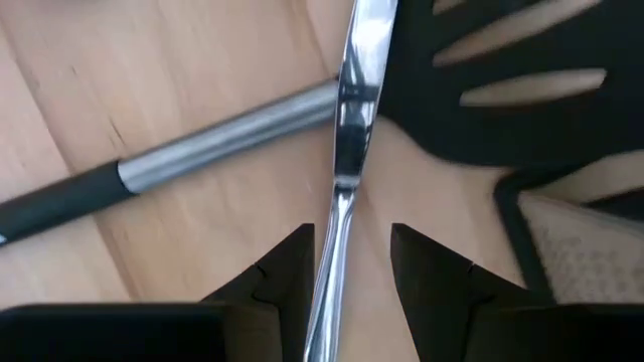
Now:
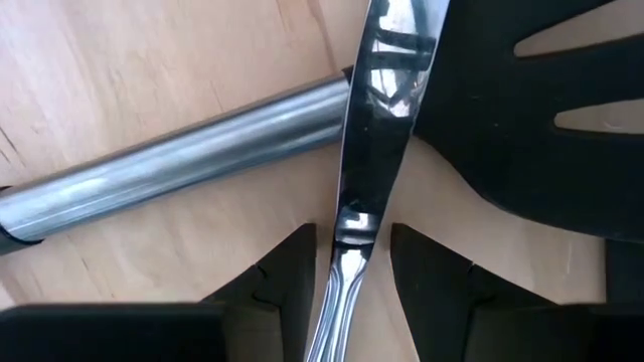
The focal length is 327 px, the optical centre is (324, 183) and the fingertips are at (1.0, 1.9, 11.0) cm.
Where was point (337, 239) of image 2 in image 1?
[335, 183]
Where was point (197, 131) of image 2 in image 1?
[246, 115]
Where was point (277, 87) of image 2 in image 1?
[293, 88]
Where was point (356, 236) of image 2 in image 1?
[347, 180]
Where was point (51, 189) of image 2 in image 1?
[155, 156]
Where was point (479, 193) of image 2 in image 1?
[427, 150]
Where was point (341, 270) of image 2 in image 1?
[338, 205]
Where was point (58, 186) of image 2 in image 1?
[159, 153]
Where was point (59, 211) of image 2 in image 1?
[160, 170]
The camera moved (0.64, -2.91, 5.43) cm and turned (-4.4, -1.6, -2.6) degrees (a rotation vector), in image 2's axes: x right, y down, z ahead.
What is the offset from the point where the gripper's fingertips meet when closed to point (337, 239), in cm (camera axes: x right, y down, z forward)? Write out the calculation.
Match in image 1: (335, 183)
Lens distortion: small
With the camera's turn undone = (335, 183) rotated by (4.4, 1.6, 2.6) degrees = (345, 159)
Shift in y = 159 - 239 = -80 px
Pixels from centre = 159 - 183 = -24 px
Depth = (focal length * move down - pixels from centre * move ahead) / shift = (327 * (-2.91) - (-24) * 5.43) / (-80) = (-951.57 - (-130.32)) / (-80) = -821.25 / (-80) = 10.3 cm
Right of the camera = (x - centre x) * depth / focal length = (337 - 324) * 10.3 / 327 = 0.4 cm
Down from the camera = (y - centre y) * depth / focal length = (239 - 183) * 10.3 / 327 = 1.8 cm
Offset = (right, down, depth) - fingertips = (0.4, 1.8, 10.3) - (1.0, 1.9, 11.0) = (-0.6, -0.1, -0.7) cm
Between the fingers? yes
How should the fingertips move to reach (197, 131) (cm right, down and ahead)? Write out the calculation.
Match in image 1: (246, 115)
Lens distortion: small
With the camera's turn undone = (246, 115) rotated by (4.4, 1.6, 2.6) degrees = (258, 85)
Shift in x = 258 - 197 = 61 px
Pixels from centre = 258 - 324 = -66 px
Depth = (focal length * move right - pixels from centre * move ahead) / shift = (327 * 0.64 - (-66) * 5.43) / 61 = (209.28 - (-358.38)) / 61 = 567.66 / 61 = 9.3 cm
Right of the camera = (x - centre x) * depth / focal length = (197 - 324) * 9.3 / 327 = -3.6 cm
Down from the camera = (y - centre y) * depth / focal length = (131 - 183) * 9.3 / 327 = -1.5 cm
Offset = (right, down, depth) - fingertips = (-3.6, -1.5, 9.3) - (1.0, 1.9, 11.0) = (-4.6, -3.4, -1.7) cm
Between the fingers? no
